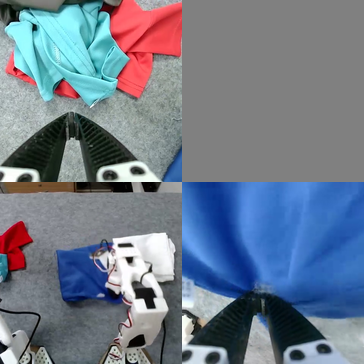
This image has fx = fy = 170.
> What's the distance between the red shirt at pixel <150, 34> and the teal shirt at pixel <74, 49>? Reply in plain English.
roughly 12 cm
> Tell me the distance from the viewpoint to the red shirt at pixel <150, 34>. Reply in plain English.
Roughly 25 cm.
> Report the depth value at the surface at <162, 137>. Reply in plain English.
That's 28 cm.
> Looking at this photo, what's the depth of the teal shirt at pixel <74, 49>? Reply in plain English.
Somewhere near 20 cm.
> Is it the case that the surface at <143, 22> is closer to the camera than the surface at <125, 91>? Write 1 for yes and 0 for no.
1
